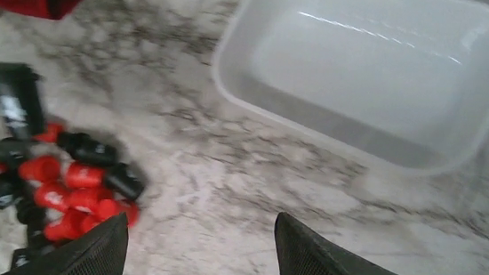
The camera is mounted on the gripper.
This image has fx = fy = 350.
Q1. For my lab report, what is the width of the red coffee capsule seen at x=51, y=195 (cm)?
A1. 4.0 centimeters

